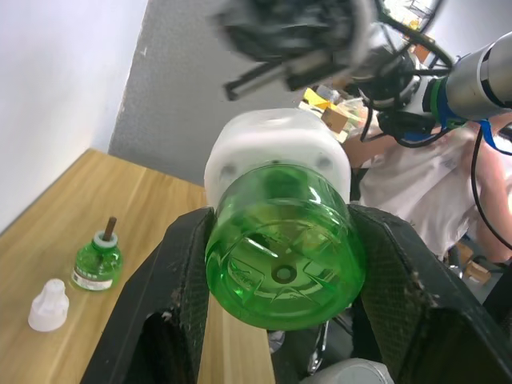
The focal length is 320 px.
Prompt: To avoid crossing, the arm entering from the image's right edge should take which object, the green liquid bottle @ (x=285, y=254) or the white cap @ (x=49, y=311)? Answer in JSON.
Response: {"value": "the green liquid bottle"}

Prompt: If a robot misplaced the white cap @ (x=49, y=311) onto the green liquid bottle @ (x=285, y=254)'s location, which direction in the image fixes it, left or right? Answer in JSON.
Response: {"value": "left"}

